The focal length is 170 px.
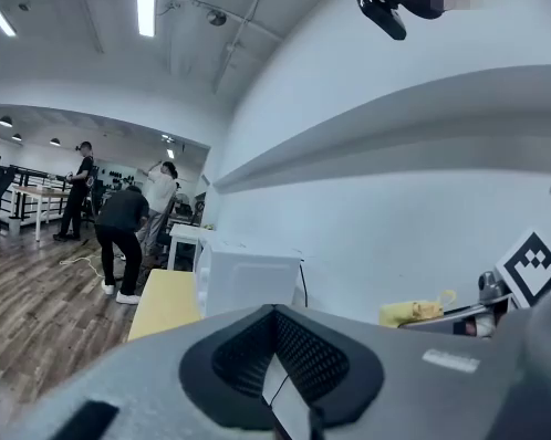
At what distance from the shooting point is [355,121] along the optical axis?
491mm

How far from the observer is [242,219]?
58.22 inches

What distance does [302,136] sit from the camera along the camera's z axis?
0.684 meters

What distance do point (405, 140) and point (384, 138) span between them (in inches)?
3.13

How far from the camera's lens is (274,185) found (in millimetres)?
1093

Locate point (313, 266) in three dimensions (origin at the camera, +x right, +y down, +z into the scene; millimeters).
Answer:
(160, 195, 670)

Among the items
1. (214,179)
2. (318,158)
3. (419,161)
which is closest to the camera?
(419,161)

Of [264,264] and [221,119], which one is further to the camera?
[221,119]

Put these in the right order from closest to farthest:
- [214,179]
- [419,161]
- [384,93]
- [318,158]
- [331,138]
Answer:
[384,93] < [419,161] < [331,138] < [318,158] < [214,179]

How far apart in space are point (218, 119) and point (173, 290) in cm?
293.3

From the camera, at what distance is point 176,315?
0.442 metres

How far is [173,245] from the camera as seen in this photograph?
1.544 meters

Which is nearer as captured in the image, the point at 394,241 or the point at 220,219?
the point at 394,241

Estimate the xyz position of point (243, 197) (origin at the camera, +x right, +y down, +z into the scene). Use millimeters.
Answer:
(-298, -217, 1558)

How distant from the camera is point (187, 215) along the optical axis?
3808 mm

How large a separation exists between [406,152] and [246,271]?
24.02 inches

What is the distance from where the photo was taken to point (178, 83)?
2171 mm

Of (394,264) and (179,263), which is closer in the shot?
(394,264)

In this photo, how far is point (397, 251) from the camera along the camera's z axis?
414 millimetres

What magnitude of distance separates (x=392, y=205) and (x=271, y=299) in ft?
1.565

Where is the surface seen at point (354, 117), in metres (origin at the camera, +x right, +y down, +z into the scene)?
(0.261, -0.339, 0.477)

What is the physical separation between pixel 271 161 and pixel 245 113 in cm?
116.0

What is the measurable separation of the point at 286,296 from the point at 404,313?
1.388ft
